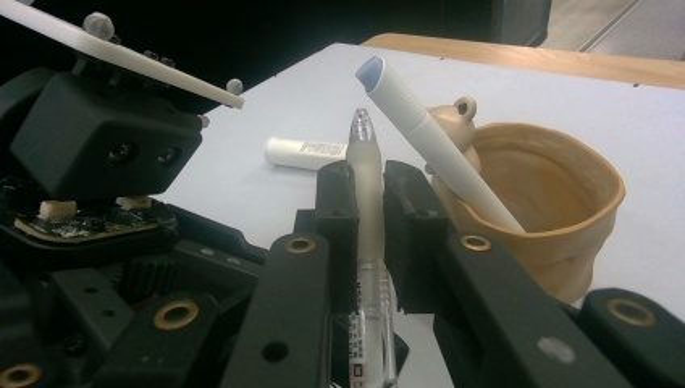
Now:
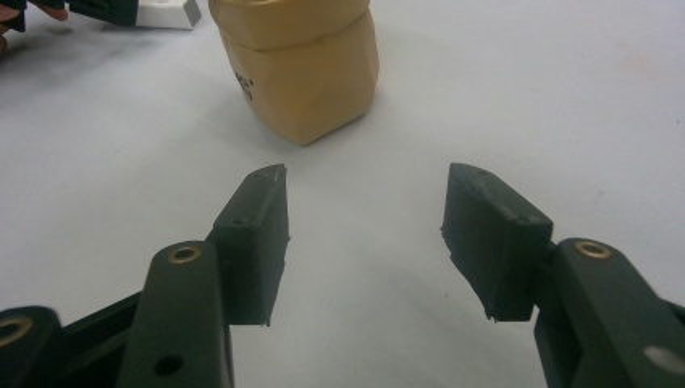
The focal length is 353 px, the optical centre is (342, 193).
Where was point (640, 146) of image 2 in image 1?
out of view
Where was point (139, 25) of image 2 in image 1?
[306, 168]
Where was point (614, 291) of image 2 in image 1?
on the gripper
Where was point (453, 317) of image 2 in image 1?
out of view
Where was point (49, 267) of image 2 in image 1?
out of view
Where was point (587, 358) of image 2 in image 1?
on the gripper
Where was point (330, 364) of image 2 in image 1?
out of view
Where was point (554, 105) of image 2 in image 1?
out of view
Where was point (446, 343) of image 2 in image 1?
out of view
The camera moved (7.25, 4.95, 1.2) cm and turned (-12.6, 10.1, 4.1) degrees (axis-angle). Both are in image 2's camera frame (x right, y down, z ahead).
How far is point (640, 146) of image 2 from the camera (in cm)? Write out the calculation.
Same point in image 1: out of view, so can't triangulate
Depth by eye ≈ 16.1 cm
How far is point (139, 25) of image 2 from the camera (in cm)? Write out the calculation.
Same point in image 1: (306, 168)
Lens distortion: small
Corrected for the turn = (306, 168) rotated by (12.6, -10.1, -4.1) degrees = (233, 90)
Shift in x = 233 − 139 = 94 px
Pixels from centre = 233 − 342 = -109 px
Depth = (focal length × move right − pixels from centre × move ahead) ÷ shift = (353 × 7.25 − (-109) × 1.2) ÷ 94 = (2559.25 − (-130.8)) ÷ 94 = 2690.05 ÷ 94 = 28.6 cm
